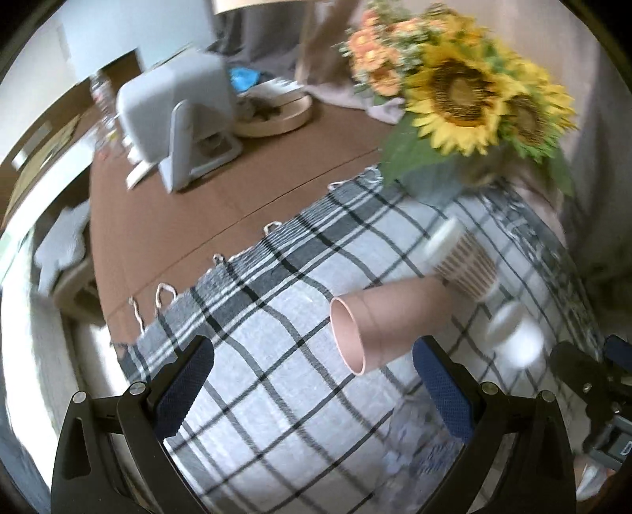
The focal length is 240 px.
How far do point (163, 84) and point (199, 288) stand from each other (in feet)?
0.836

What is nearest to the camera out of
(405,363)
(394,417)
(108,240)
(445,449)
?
(445,449)

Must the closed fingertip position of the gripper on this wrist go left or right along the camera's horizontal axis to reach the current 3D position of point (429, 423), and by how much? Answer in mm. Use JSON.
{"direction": "right", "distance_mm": 93}

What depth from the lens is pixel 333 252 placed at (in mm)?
282

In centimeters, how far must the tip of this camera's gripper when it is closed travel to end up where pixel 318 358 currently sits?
11.5

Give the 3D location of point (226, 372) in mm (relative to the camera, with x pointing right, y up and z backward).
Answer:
(-88, -106, -221)

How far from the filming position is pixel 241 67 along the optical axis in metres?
0.516

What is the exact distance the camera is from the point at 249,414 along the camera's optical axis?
204 mm

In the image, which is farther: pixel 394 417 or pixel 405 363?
pixel 405 363

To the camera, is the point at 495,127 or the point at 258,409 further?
the point at 258,409

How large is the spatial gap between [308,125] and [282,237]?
10.41 inches

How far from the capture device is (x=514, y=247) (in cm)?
29.6

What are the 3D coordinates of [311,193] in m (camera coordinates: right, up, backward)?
(-0.001, 0.105, -0.328)

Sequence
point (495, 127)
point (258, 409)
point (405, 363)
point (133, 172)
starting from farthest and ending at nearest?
1. point (133, 172)
2. point (405, 363)
3. point (258, 409)
4. point (495, 127)

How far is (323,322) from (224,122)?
0.297m

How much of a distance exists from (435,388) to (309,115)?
47.9 centimetres

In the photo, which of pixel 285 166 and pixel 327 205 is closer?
pixel 327 205

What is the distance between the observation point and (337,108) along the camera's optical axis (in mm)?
446

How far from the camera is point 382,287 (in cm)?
20.8

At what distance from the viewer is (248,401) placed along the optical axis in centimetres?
20.9

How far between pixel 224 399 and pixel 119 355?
15.6 cm

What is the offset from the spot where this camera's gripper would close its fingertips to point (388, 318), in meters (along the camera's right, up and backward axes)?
(0.060, -0.004, -0.052)

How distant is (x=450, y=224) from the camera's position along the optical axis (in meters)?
0.236

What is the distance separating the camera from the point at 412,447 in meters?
0.141

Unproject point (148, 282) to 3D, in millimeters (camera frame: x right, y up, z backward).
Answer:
(-214, -19, -265)

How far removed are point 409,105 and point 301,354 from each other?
25.2 centimetres

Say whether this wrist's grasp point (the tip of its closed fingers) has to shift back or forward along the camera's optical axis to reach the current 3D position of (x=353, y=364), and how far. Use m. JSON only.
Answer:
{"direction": "forward", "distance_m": 0.082}
